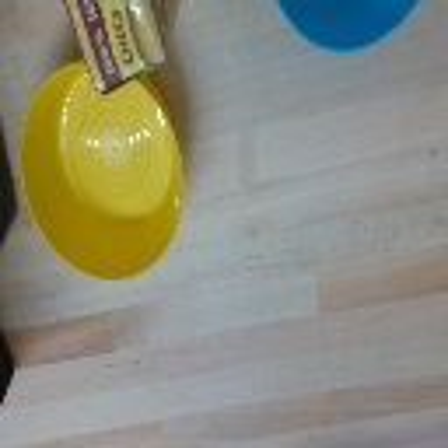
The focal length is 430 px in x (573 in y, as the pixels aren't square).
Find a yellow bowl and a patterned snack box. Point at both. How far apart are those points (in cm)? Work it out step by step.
Yellow bowl: at (103, 166), depth ≈ 36.2 cm
Patterned snack box: at (120, 36), depth ≈ 21.8 cm
Difference across the image ≈ 6.0 cm
Depth difference = 36.2 − 21.8 = 14.4 cm
Straight-line distance = √(difference across the image² + depth difference²) = √(6.0² + 14.4²) = 15.6 cm
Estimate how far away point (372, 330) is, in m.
0.417
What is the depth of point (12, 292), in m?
0.402
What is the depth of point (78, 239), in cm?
37.2
